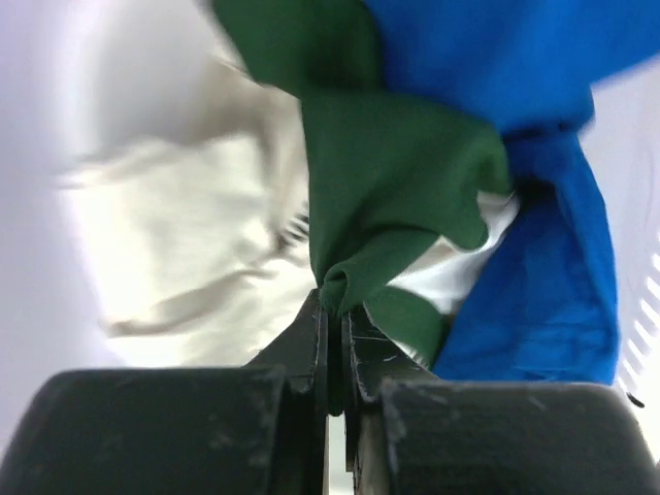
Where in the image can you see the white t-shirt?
(186, 237)

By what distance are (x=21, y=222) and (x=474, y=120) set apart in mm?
216

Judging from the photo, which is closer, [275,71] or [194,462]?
[194,462]

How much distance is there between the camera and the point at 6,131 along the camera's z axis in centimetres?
17.5

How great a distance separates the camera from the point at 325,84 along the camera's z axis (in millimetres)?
188

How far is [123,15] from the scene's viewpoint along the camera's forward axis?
0.678 ft

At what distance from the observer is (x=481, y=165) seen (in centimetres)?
16.1

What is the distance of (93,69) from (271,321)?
0.196m

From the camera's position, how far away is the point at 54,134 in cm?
19.4

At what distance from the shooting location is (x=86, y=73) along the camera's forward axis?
0.679ft

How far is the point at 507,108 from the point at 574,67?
0.085ft

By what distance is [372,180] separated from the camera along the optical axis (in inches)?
5.76

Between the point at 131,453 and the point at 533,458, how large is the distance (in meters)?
0.030

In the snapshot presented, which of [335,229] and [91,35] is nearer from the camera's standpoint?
[335,229]

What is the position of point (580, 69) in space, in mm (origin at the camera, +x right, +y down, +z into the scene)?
(90, -66, 146)

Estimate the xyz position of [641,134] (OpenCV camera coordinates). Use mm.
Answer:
(195, -72, 253)

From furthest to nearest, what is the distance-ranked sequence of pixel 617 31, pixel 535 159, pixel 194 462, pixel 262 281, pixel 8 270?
pixel 262 281 → pixel 8 270 → pixel 535 159 → pixel 617 31 → pixel 194 462

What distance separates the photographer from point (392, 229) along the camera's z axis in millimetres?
145

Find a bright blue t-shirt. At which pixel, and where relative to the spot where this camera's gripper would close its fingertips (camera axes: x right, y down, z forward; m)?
(537,258), offset (0.093, -0.014, 0.036)
